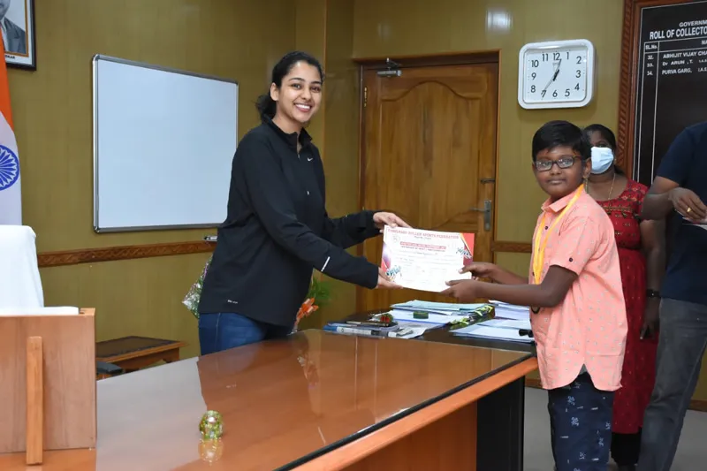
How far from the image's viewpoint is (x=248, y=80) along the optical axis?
4996mm

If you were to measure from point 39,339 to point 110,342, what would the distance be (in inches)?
108

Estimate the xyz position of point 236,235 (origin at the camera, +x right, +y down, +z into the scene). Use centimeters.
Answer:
(-35, 0, 221)

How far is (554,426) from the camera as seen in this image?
6.88ft

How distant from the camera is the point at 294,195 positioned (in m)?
2.25

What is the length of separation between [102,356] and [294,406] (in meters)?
2.18

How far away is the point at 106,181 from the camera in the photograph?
393cm

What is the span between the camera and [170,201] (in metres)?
4.35

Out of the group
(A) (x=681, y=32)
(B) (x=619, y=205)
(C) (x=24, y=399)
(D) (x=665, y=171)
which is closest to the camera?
(C) (x=24, y=399)

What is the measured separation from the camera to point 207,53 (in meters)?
4.62

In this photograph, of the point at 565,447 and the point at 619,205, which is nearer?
the point at 565,447

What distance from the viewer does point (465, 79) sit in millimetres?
5230

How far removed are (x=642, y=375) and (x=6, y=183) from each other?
288cm

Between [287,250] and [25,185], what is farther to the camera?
[25,185]

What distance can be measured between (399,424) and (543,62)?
12.4 ft

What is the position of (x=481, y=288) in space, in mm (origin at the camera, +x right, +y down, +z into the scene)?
(355, 148, 2061)

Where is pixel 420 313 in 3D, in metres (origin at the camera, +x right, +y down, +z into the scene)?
(0.25, 0.29, 2.77)

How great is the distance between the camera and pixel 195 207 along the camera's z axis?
4539 millimetres

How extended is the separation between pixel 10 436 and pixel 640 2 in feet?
14.3

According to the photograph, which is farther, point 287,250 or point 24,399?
point 287,250

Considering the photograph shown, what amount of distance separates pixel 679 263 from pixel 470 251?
995 millimetres

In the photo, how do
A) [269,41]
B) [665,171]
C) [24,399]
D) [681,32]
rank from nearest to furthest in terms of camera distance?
[24,399] → [665,171] → [681,32] → [269,41]

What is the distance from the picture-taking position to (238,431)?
138 centimetres
